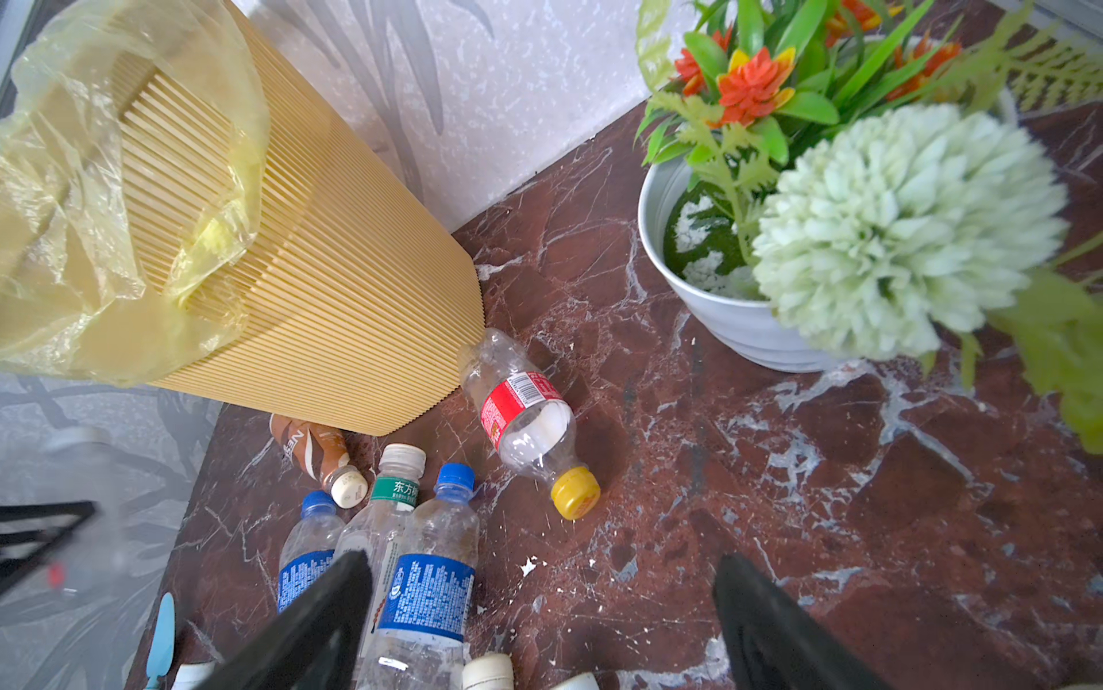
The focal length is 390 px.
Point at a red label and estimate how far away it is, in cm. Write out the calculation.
Position in the image: (526, 389)
Edges: (483, 427), (547, 379)
Span in the image = √((547 − 483)² + (427 − 379)²) = 80 px
Actual span ≈ 5.7 cm
Depth = focal length × actual span ÷ span in the image = 390 × 5.7 ÷ 80 = 27.8 cm
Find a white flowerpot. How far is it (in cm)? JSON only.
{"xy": [741, 322], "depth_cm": 16.9}
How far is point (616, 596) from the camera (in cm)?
24.4
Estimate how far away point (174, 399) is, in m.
0.77
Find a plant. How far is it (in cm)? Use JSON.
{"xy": [898, 228], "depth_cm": 9.5}
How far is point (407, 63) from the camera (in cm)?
40.9
